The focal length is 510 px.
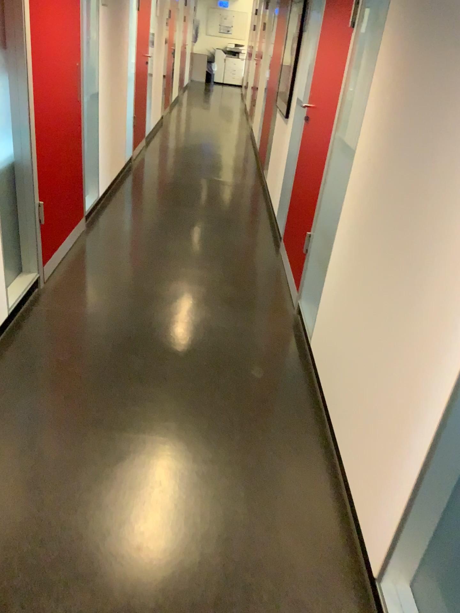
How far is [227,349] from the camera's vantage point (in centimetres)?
262

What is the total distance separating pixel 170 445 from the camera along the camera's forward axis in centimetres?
197

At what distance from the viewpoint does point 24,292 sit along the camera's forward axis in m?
2.81

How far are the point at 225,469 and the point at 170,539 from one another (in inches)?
14.2

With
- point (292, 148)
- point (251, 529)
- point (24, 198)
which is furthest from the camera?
point (292, 148)

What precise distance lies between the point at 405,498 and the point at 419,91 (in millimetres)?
1143

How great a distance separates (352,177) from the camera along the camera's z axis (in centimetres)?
212

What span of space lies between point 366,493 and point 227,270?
2101 millimetres

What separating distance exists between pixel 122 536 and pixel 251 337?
1350mm

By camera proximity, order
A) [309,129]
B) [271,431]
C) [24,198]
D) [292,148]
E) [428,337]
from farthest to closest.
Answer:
[292,148]
[309,129]
[24,198]
[271,431]
[428,337]

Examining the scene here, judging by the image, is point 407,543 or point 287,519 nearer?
point 407,543

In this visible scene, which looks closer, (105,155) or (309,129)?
(309,129)

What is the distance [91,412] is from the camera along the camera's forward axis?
208 centimetres

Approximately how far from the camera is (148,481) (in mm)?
1796

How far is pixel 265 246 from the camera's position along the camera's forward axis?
13.0ft

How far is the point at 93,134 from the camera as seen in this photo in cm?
381

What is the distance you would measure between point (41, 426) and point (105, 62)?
3.23 meters

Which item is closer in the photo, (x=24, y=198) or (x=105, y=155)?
(x=24, y=198)

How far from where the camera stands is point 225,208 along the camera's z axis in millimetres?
4730

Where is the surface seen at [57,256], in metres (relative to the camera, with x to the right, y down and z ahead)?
(-1.09, -0.28, 3.23)

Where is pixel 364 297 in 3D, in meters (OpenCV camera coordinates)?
(0.48, -0.01, 1.80)

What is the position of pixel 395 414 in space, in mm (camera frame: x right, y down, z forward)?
(467, 322, 1432)

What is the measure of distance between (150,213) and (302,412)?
8.67 ft
